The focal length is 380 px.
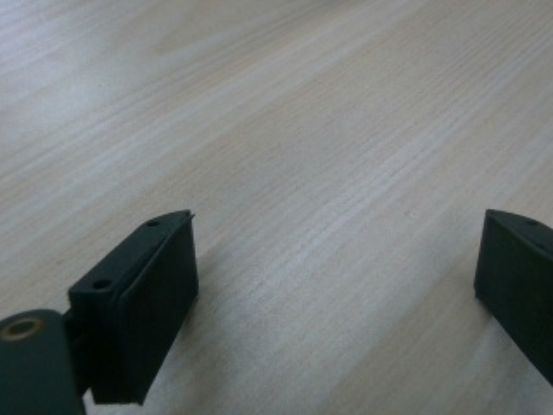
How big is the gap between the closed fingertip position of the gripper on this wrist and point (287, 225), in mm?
16

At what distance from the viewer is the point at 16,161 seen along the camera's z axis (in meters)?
0.13

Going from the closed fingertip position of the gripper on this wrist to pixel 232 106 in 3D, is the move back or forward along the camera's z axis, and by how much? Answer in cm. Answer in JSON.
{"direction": "forward", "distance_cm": 2.6}

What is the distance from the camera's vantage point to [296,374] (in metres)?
0.09

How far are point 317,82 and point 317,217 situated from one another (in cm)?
5.8

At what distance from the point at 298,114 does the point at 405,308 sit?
0.246 ft

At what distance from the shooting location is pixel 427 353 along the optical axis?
0.300 feet

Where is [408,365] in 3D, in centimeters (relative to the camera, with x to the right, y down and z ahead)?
(3.3, 3.9, 9.1)

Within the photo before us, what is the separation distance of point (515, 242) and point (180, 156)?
0.10 metres

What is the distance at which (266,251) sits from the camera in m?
0.11

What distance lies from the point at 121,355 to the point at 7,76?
0.14 m

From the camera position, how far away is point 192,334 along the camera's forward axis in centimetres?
9.9

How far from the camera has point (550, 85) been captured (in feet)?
0.44

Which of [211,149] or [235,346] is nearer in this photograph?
[235,346]

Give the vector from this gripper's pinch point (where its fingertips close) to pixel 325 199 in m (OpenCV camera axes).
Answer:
(-0.004, -0.010, 0.004)

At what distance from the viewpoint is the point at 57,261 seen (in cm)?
11.2

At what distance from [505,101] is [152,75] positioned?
0.13 m

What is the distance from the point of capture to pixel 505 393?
0.279ft

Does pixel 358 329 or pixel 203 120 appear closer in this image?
pixel 358 329

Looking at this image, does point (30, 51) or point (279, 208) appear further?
point (30, 51)

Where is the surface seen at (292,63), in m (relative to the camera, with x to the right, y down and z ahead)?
(0.007, -0.057, 0.147)

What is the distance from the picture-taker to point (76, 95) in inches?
5.70

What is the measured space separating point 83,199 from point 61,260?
0.02 meters

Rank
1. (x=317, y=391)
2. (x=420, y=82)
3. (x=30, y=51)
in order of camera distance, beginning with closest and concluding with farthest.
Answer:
(x=317, y=391) < (x=420, y=82) < (x=30, y=51)

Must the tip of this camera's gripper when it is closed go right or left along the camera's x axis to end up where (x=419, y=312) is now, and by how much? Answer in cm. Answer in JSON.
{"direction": "right", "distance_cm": 1.8}

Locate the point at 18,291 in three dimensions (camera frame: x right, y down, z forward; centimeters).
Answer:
(-7.0, 2.3, 10.8)

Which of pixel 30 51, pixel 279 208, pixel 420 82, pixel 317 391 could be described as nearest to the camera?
pixel 317 391
